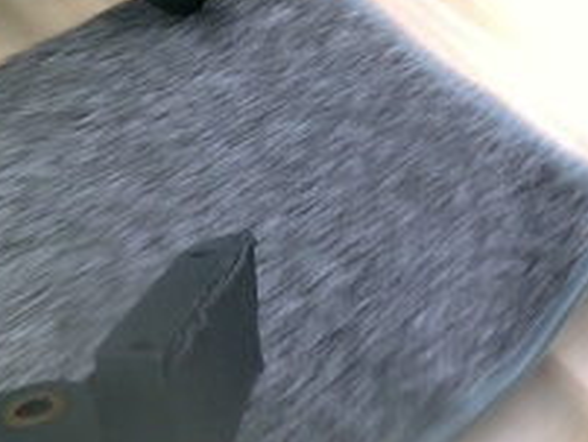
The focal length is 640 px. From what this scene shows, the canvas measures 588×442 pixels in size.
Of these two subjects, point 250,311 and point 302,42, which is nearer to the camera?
point 250,311

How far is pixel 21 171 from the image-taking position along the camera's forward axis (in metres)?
0.164

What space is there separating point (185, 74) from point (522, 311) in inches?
4.35

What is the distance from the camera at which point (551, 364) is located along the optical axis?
119 millimetres

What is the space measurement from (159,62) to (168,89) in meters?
0.011

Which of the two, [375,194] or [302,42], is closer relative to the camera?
[375,194]

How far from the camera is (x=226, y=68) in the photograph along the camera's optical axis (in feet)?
0.575

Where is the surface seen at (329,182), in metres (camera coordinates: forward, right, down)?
(0.141, 0.008, -0.008)

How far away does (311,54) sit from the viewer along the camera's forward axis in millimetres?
175

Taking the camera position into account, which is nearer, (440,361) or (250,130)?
(440,361)

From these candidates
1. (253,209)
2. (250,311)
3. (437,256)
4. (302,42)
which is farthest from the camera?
(302,42)

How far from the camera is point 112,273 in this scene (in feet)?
0.418

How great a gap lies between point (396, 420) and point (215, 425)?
0.048 meters

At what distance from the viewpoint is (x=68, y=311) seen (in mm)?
121

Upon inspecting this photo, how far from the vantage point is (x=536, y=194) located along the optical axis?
13.1cm

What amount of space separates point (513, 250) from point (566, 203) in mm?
19

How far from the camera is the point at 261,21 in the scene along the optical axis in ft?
0.604

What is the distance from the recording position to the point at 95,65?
0.182 meters

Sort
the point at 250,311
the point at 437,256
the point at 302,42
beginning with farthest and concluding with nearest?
the point at 302,42, the point at 437,256, the point at 250,311

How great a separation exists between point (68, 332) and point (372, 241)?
5.7 cm

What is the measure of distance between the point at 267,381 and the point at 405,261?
0.035m

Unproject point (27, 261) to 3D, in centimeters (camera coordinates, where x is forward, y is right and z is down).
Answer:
(14.8, -5.7, 0.9)

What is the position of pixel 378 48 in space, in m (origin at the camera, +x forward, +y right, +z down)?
(0.175, 0.024, -0.047)
